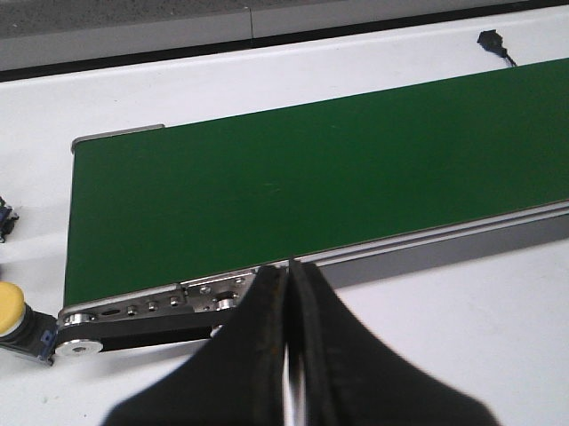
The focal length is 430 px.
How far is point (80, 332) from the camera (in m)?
0.28
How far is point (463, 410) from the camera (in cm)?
5.9
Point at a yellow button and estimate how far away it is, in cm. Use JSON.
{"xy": [11, 307], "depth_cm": 28.3}
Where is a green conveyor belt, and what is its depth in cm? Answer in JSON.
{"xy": [293, 186], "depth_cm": 34.4}
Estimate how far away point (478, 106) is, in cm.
39.2
